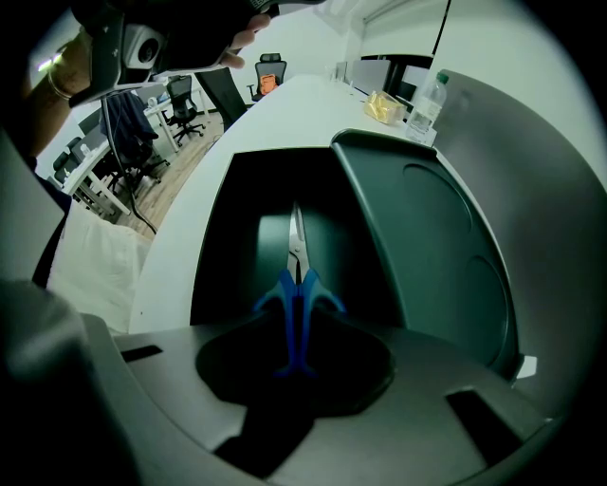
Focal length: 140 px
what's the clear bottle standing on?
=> the white table
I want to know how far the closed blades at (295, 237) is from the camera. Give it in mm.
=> 149
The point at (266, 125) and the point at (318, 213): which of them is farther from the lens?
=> point at (266, 125)
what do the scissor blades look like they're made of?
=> metal
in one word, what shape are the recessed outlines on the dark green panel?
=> round
